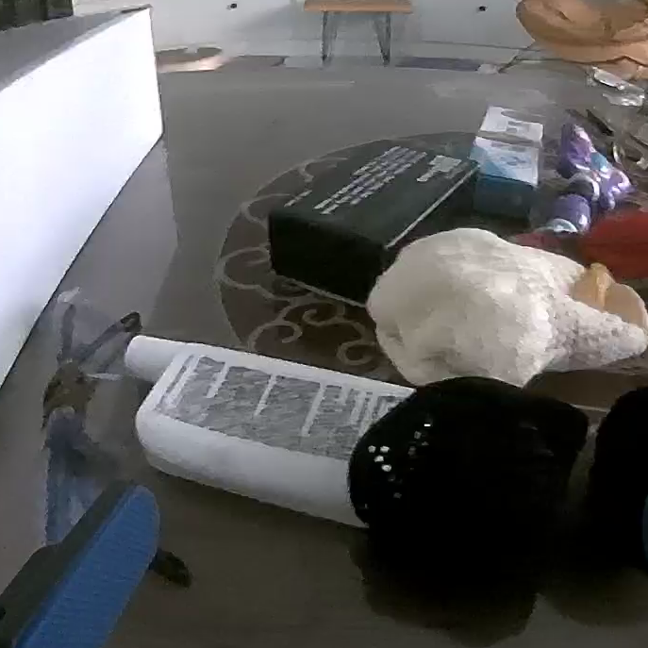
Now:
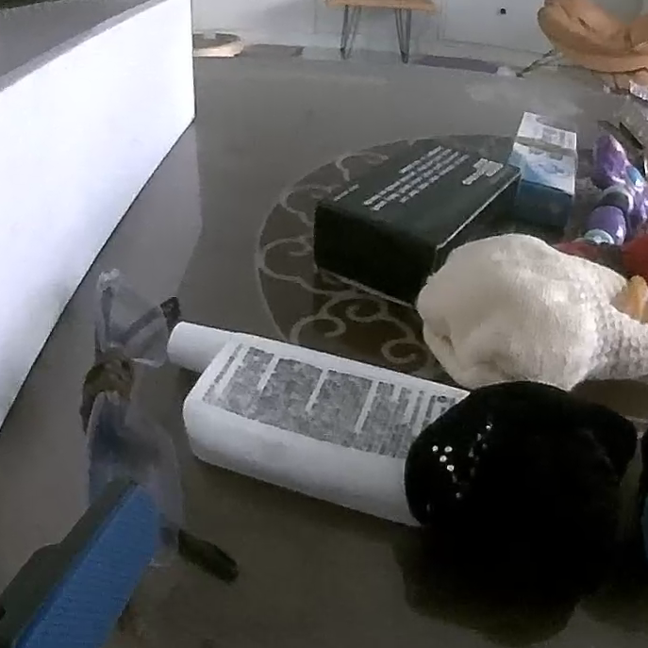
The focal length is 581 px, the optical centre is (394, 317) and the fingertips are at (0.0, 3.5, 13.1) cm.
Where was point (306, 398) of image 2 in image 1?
[254, 404]
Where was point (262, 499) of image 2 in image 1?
[218, 505]
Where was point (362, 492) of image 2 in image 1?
[308, 495]
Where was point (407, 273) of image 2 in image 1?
[359, 274]
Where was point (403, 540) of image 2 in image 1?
[355, 542]
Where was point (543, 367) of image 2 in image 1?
[493, 361]
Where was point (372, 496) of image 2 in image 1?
[318, 498]
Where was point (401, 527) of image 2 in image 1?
[347, 528]
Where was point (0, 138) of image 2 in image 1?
out of view
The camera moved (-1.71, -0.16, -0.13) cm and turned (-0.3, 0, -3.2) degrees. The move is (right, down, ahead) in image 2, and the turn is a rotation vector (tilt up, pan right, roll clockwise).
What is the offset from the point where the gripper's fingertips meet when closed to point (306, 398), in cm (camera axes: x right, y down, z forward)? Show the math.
Match in image 1: (254, 404)
Lens distortion: small
With the camera's turn undone = (254, 404) rotated by (0.3, 0, 3.2) degrees = (250, 393)
Parallax in x = 250 - 306 = -56 px
Pixels from centre = 250 - 394 = -144 px
Depth = (focal length · move right - pixels from centre · move ahead) / parallax = (581 · (-1.71) - (-144) · (-0.13)) / (-56) = (-993.51 - 18.72) / (-56) = -1012.23 / (-56) = 18.1 cm
Right of the camera = (x - centre x) · depth / focal length = (306 - 394) · 18.1 / 581 = -2.7 cm
Down from the camera = (y - centre y) · depth / focal length = (398 - 317) · 18.1 / 581 = 2.5 cm
Offset = (right, down, depth) - fingertips = (-2.7, 2.5, 18.1) - (0.0, 3.5, 13.1) = (-2.7, -1.0, 5.0) cm
Would the fingertips close on that exact spot? no
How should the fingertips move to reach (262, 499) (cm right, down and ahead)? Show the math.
Match in image 1: (218, 505)
Lens distortion: too large to triangulate
Estimated depth ≈ 16.5 cm
Right of the camera ≈ -3.9 cm
Down from the camera ≈ 5.5 cm
Offset = (right, down, depth) - fingertips = (-3.9, 5.5, 16.5) - (0.0, 3.5, 13.1) = (-3.9, 2.0, 3.4) cm
Would the fingertips close on that exact spot? no
